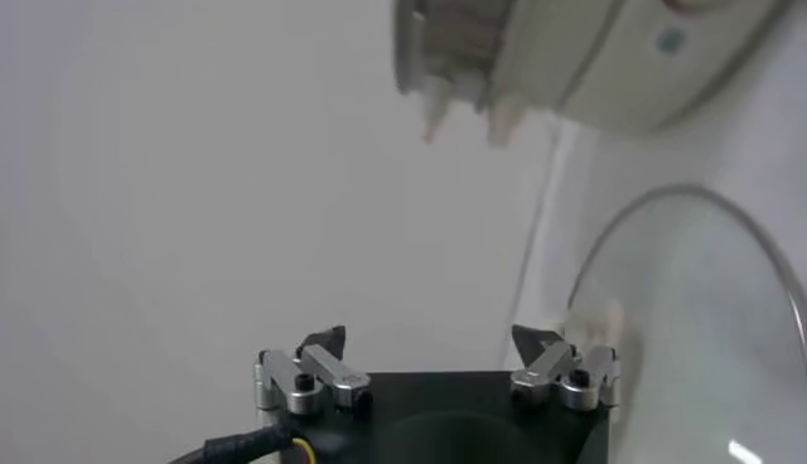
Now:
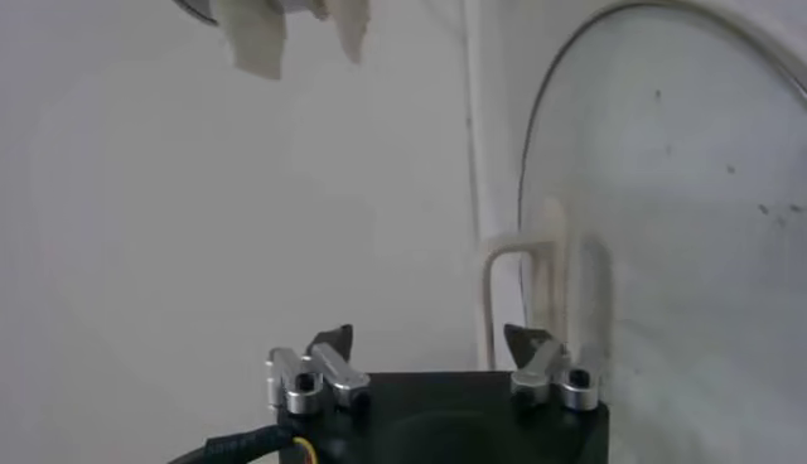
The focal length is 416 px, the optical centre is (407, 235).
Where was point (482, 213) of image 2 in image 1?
[527, 284]
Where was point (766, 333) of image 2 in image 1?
[741, 423]
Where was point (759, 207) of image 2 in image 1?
[756, 346]
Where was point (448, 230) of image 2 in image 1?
[492, 288]
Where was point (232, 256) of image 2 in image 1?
[306, 250]
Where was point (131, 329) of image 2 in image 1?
[201, 282]
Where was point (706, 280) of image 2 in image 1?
[712, 382]
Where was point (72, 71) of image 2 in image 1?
[241, 66]
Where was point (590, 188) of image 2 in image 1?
[642, 297]
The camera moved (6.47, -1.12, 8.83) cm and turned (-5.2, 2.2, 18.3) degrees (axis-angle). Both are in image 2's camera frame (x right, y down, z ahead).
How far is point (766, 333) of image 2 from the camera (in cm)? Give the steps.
Match in image 1: (741, 423)
Lens distortion: small
With the camera's turn undone = (741, 423) rotated by (5.2, -2.2, -18.3) degrees = (742, 271)
Disparity in y = 271 - 333 = -62 px
Pixels from centre = 271 - 235 = 36 px
Depth = (focal length * move down - pixels from centre * move ahead) / disparity = (416 * (-1.12) - 36 * 8.83) / (-62) = (-465.92 - 317.88) / (-62) = -783.8 / (-62) = 12.6 cm
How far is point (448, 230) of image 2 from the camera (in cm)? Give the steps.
Match in image 1: (492, 288)
Lens distortion: small
With the camera's turn undone = (492, 288) rotated by (5.2, -2.2, -18.3) degrees = (482, 224)
Disparity in x = 482 - 448 = 34 px
Pixels from centre = 482 - 407 = 75 px
Depth = (focal length * move right - pixels from centre * move ahead) / disparity = (416 * 6.47 - 75 * 8.83) / 34 = (2691.52 - 662.25) / 34 = 2029.27 / 34 = 59.7 cm
